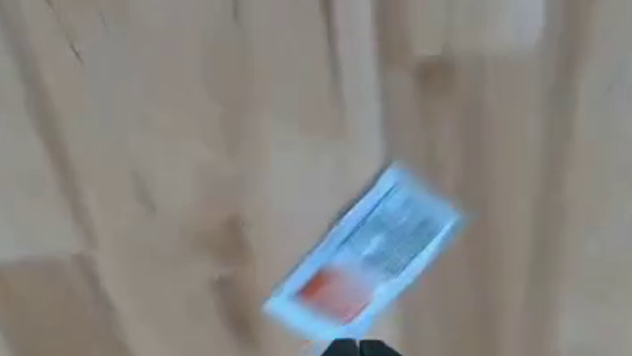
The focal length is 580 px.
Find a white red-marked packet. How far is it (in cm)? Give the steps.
Position in the image: (365, 275)
Opposite edges: (299, 333), (431, 189)
Size in the image = √((431 - 299)² + (333 - 189)²) = 195 px
Physical size ≈ 6.5 cm
Depth = focal length × physical size / size in the image = 580 × 6.5 / 195 = 19.3 cm
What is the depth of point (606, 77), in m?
0.157
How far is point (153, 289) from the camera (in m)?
0.185
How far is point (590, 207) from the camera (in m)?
0.176
